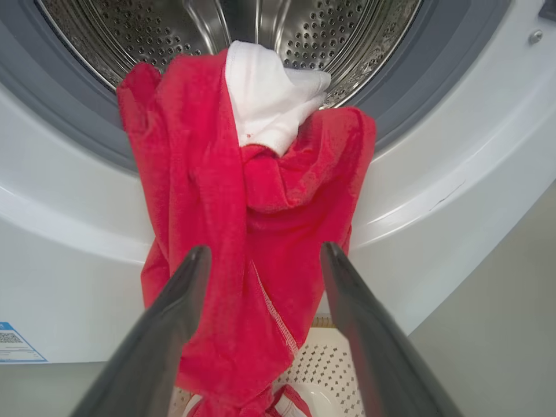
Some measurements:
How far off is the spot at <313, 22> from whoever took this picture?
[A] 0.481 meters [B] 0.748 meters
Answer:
[A]
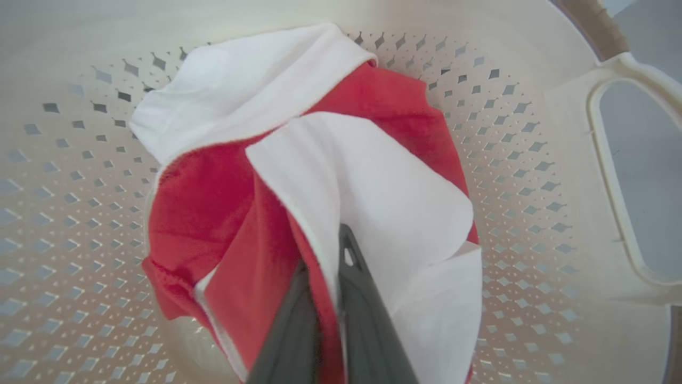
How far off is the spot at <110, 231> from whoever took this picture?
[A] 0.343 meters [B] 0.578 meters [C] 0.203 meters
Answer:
[C]
